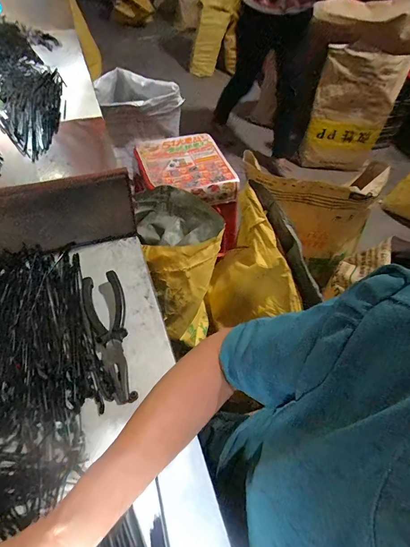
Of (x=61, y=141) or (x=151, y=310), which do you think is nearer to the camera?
(x=151, y=310)

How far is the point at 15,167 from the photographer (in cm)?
61.6

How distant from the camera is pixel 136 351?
15.90 inches

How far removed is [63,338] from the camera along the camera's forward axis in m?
0.41

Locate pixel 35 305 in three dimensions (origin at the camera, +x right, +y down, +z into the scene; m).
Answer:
(-0.231, 0.044, 0.425)

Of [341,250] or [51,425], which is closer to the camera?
[51,425]

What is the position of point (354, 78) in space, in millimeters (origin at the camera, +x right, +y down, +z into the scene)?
(698, -913, 1456)

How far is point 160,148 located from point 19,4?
0.82 m

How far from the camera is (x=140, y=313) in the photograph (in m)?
0.44

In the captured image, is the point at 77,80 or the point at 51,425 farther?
the point at 77,80

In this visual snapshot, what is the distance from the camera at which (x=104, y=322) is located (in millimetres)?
418

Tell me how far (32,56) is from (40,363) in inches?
38.10

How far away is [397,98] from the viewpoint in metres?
1.59

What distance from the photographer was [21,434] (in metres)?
0.34

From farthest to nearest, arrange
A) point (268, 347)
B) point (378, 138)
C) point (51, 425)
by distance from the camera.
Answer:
point (378, 138) > point (51, 425) > point (268, 347)

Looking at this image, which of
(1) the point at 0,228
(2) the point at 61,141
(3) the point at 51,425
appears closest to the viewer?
(3) the point at 51,425

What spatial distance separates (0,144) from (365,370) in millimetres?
776

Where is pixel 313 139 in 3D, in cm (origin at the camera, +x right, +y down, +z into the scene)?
(61.5, -76.0, 177.3)

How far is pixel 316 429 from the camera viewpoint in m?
0.23

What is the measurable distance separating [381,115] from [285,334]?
1871 mm

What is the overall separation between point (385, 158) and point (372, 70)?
35.56 inches

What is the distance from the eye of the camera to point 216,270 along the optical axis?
872 mm

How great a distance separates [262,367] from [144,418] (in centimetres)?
11.5
